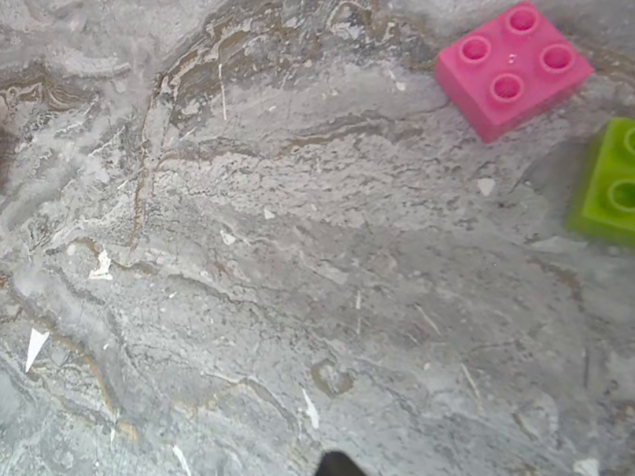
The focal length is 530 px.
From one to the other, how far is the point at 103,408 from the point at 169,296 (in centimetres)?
5.6

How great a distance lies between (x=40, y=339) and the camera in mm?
233

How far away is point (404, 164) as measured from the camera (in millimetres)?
231

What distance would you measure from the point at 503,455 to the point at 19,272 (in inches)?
8.26

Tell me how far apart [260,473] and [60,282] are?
119mm

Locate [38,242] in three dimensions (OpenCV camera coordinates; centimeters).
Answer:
(-13.9, 0.4, 24.1)

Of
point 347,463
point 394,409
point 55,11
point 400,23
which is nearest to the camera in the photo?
point 347,463

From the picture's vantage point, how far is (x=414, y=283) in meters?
0.224

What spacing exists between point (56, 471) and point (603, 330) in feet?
0.701

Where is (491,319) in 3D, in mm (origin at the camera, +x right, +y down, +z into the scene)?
(55, 25, 220)

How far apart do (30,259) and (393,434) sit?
0.174 meters

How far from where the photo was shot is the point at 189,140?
0.791 ft

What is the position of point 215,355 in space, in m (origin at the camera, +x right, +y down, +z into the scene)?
(-0.043, 0.046, 0.226)

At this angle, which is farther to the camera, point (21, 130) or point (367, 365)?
point (21, 130)

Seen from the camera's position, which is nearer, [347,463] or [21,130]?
[347,463]

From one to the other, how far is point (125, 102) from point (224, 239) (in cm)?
8.5

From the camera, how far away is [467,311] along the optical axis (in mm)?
221

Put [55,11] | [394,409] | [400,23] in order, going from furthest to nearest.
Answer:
1. [55,11]
2. [400,23]
3. [394,409]

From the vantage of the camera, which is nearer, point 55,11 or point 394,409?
point 394,409

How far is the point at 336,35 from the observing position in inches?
9.54

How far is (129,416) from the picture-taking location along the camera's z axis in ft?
0.736

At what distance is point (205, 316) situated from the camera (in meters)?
0.228

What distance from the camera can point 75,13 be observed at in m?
0.260
